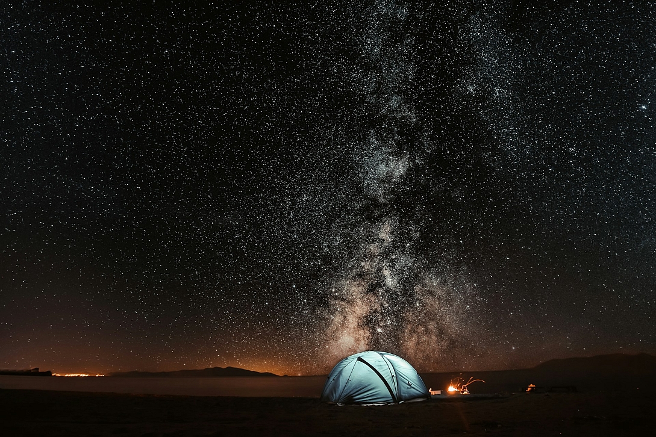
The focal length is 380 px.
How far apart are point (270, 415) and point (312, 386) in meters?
62.3

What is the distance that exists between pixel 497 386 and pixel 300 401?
41023 mm

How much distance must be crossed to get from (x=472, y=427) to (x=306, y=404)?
6.81 m

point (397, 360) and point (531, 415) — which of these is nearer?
point (531, 415)

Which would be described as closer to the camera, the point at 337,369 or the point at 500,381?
the point at 337,369

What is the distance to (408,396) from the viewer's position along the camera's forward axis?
1252 centimetres

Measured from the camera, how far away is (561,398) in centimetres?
1230

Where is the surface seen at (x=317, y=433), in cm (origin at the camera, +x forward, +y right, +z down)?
(728, -20, 413)

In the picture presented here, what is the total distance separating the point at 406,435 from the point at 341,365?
6.67m

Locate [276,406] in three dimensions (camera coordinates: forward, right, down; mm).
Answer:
(12836, -1733, 6350)

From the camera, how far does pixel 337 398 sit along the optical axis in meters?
12.4

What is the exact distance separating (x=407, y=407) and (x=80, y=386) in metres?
42.8

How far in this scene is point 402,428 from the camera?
769cm

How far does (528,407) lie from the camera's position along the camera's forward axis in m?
10.5

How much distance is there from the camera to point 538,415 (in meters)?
9.18

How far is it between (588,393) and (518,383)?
241ft

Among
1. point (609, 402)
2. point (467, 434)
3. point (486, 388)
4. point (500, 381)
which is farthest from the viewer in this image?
point (500, 381)

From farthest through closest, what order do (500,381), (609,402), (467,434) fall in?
(500,381) > (609,402) > (467,434)

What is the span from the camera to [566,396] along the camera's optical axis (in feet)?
42.5

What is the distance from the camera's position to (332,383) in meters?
13.1

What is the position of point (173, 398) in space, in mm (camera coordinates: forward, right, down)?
(15016, -6105, 7142)

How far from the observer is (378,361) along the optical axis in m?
12.9

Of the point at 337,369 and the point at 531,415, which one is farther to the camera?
the point at 337,369
